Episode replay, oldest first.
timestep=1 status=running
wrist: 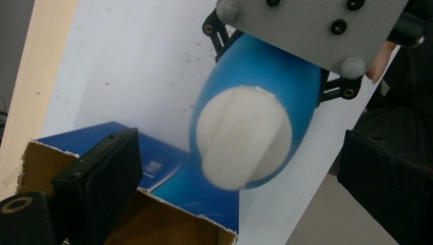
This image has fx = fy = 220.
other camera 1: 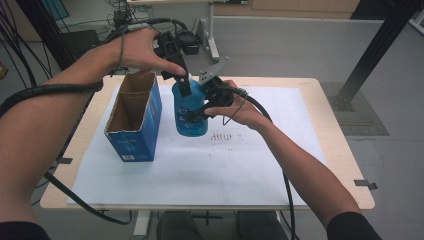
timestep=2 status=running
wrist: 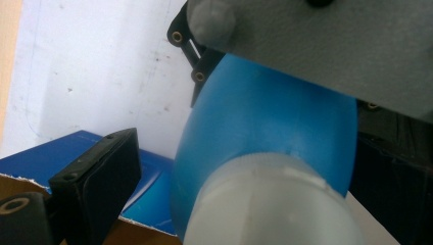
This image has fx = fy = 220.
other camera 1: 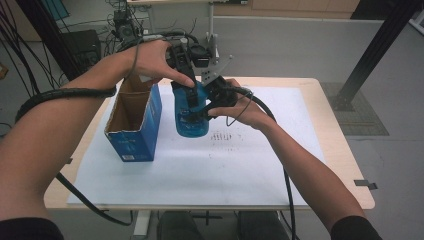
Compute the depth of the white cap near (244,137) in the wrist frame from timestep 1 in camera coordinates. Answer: 6.5 cm
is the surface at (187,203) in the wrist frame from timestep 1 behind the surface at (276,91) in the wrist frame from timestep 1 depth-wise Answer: Yes
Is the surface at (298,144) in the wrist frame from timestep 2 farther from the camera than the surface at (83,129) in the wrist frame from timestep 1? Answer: No
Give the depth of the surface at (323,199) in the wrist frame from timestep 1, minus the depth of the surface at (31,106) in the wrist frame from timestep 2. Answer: 71.1 cm
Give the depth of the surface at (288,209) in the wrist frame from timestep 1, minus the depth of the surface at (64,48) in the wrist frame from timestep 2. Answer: 6.3 cm
